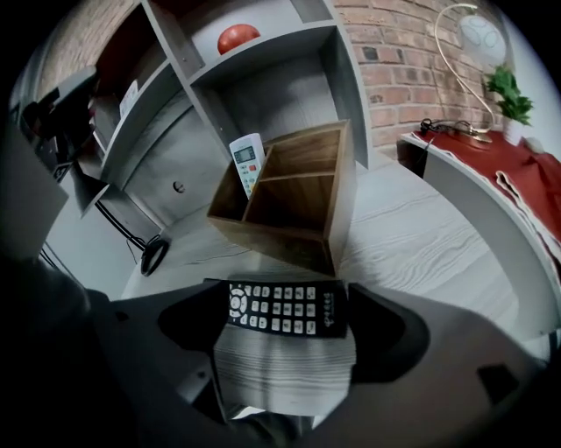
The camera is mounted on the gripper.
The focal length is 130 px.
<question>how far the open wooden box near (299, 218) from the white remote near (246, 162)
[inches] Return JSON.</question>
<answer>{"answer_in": 4.6}</answer>
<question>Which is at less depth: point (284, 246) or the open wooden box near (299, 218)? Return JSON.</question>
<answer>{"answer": "point (284, 246)"}</answer>
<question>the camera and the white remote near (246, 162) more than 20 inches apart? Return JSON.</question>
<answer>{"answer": false}</answer>
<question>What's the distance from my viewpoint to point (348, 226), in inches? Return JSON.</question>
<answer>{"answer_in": 6.1}</answer>
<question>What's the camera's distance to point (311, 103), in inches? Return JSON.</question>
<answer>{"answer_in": 10.0}</answer>
